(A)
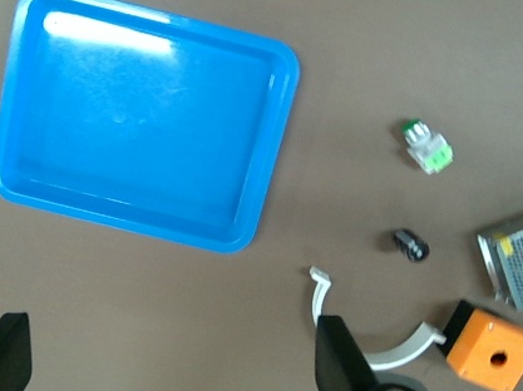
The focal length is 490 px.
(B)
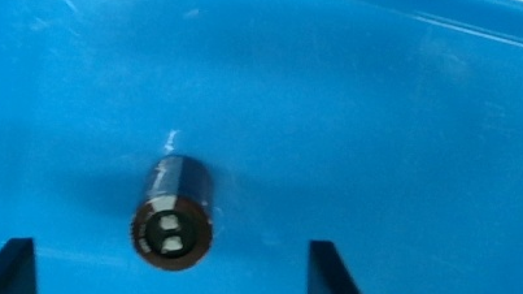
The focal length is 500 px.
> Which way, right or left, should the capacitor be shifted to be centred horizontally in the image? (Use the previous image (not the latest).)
left
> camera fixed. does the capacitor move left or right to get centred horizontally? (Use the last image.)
right
